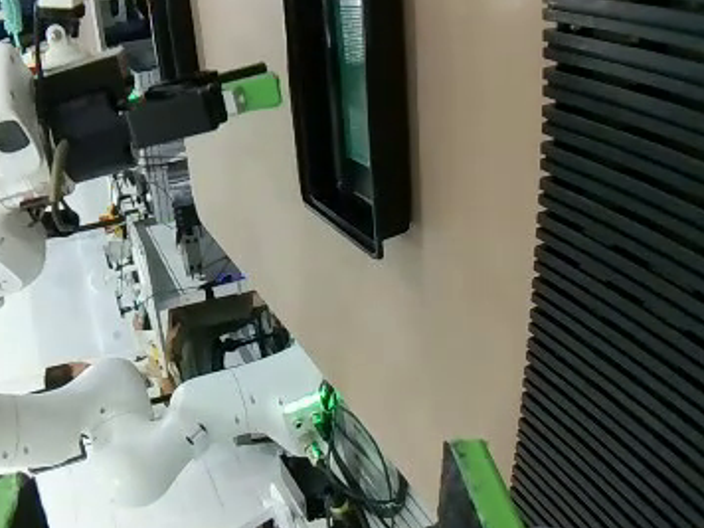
**How distant is pixel <194, 501> from pixel <341, 408>? Measure in cm.**
About 278.9 centimetres.

**what depth is pixel <194, 501> at
Measure in cm.**
Roughly 356.1 centimetres from the viewpoint.

**How much more distant from the viewpoint is pixel <301, 471> than pixel <184, 119>? Measure in cm.**
My estimate is 83.7 centimetres.

**Is pixel <133, 406> or pixel <269, 117> the nearer one?**
Pixel <269, 117>, by the look of it.

**Looking at this photo, what's the depth of pixel <341, 408>? Measure in cm.**
Somewhere near 109.5 centimetres.

